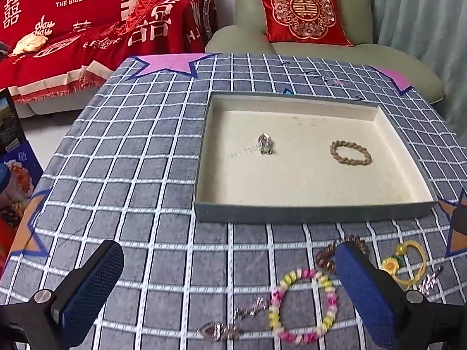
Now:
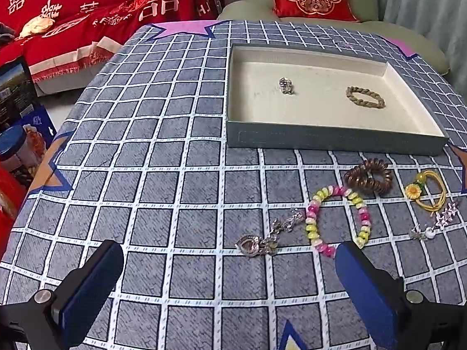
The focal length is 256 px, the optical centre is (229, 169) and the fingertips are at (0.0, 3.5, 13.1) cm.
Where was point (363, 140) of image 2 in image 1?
[341, 213]
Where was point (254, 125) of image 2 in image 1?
[222, 206]
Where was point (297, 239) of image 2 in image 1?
[260, 324]
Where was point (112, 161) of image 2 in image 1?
[85, 230]
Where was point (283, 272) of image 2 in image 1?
out of view
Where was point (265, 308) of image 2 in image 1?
out of view
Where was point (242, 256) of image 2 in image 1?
[204, 340]
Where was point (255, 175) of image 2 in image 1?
[222, 257]
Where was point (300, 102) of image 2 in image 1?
[278, 165]
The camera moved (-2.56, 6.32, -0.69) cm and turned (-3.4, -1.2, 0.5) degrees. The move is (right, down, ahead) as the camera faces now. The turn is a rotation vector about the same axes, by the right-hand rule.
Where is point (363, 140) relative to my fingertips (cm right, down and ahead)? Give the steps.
Match in image 1: (341, 213)
Lens distortion: too large to triangulate
Depth by eye ≈ 25.1 cm
Right of the camera ≈ 14.7 cm
Down from the camera ≈ -3.1 cm
From the fingertips = (right, down, depth) − fingertips = (14.7, -3.1, 25.1) − (0.0, 3.5, 13.1) = (14.7, -6.6, 12.0) cm
Is that point where the fingertips would close? no
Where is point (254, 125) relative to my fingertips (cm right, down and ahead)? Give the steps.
Match in image 1: (222, 206)
Lens distortion: small
Without the rotation = (222, 206) rotated by (3.4, 1.2, -0.5) degrees = (228, 191)
Parallax in y = 191 − 125 = 66 px
Pixels from centre = 191 − 169 = 22 px
Depth = (focal length × move down − pixels from centre × move ahead) ÷ parallax = (256 × 6.32 − 22 × (-0.69)) ÷ 66 = (1617.92 − (-15.18)) ÷ 66 = 1633.1 ÷ 66 = 24.7 cm
Right of the camera ≈ 2.5 cm
Down from the camera ≈ -4.4 cm
From the fingertips = (right, down, depth) − fingertips = (2.5, -4.4, 24.7) − (0.0, 3.5, 13.1) = (2.5, -7.9, 11.6) cm
Is that point where the fingertips would close? no
